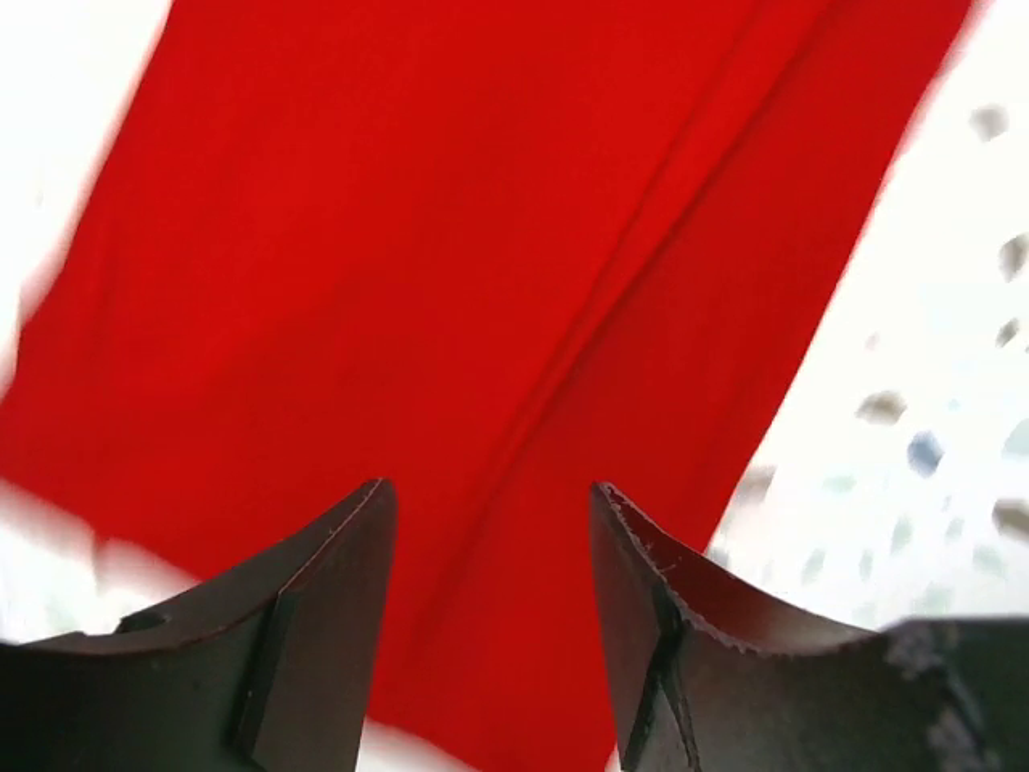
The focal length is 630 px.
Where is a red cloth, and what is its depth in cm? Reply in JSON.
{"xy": [494, 256], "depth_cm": 27.7}
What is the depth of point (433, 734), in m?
0.280
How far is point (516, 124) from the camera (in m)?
0.275
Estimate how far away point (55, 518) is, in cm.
29.9
